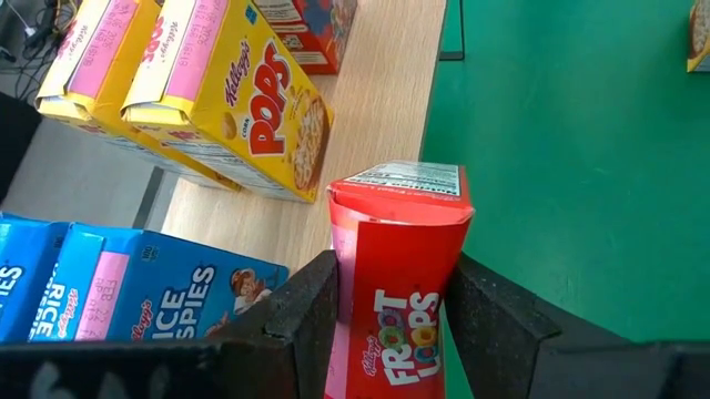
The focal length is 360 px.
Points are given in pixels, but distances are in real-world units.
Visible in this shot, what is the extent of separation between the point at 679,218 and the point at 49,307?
1.393ft

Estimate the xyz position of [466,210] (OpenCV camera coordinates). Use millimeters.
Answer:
(26, 2, 87)

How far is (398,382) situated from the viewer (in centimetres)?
9.5

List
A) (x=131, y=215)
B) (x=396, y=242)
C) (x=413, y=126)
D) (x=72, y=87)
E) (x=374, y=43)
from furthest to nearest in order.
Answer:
(x=131, y=215) → (x=374, y=43) → (x=413, y=126) → (x=72, y=87) → (x=396, y=242)

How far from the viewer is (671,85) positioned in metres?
0.336

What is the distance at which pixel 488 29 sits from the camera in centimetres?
41.3

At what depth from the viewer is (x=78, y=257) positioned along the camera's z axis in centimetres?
13.5

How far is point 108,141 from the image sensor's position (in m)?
0.198

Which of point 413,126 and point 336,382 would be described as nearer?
point 336,382

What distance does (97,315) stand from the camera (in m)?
0.127

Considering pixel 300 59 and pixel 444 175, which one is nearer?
pixel 444 175

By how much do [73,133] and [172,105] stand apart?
7.411 feet

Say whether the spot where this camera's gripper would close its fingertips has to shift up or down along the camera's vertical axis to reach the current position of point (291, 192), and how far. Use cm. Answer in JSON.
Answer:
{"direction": "up", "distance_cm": 2.6}

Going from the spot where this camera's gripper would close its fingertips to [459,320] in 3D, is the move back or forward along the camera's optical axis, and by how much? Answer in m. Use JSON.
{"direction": "back", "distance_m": 0.020}

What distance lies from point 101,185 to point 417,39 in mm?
1935

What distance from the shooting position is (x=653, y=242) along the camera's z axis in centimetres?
30.3

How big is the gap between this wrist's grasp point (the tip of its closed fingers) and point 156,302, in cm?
10.1

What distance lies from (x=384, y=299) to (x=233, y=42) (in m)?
0.136

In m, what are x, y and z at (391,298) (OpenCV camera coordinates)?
(0.008, 0.024, 0.090)

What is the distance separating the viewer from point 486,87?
1.295 feet

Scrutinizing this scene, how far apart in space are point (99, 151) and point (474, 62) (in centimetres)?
198.4

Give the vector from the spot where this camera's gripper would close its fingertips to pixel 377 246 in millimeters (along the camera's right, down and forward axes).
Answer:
(-5, -9, -23)

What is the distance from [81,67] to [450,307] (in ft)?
0.638

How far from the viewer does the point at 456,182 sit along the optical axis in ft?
0.355

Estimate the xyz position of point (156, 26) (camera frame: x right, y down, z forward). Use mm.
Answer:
(-89, -79, 158)

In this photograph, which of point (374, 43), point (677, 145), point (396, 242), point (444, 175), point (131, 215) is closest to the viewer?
point (396, 242)

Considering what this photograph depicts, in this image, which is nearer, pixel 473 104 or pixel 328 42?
pixel 328 42
